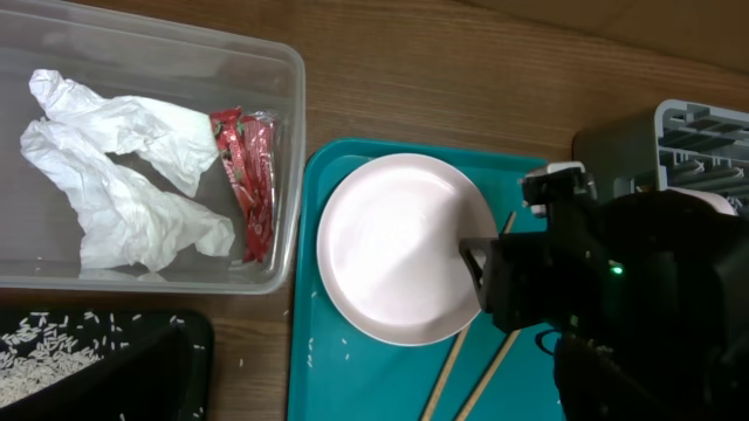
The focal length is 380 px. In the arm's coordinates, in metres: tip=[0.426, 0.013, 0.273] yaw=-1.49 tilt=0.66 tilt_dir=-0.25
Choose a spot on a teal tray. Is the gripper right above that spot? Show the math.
Teal tray: at (372, 386)
Going straight down, the gripper lands at: (302, 293)
Offset right in the picture ≈ 0.068 m
Offset up in the picture ≈ -0.088 m
Picture right, in the arm's axes = (cos(yaw), sin(yaw)) = (cos(-1.49), sin(-1.49)) = (0.081, -0.997)
Picture up, in the arm's axes = (-sin(yaw), cos(yaw)) = (0.997, 0.081)
Move = offset right · picture right + offset up · picture up = 0.068 · (0.081, -0.997) + (-0.088) · (0.997, 0.081) = (-0.082, -0.075) m
Goal = tip + move = (0.426, 0.013) + (-0.082, -0.075) = (0.344, -0.062) m
Distance to move = √((-0.082)² + (-0.075)²) = 0.111 m
Lined up (within 0.02 m)? 0.111 ≥ 0.02, so no
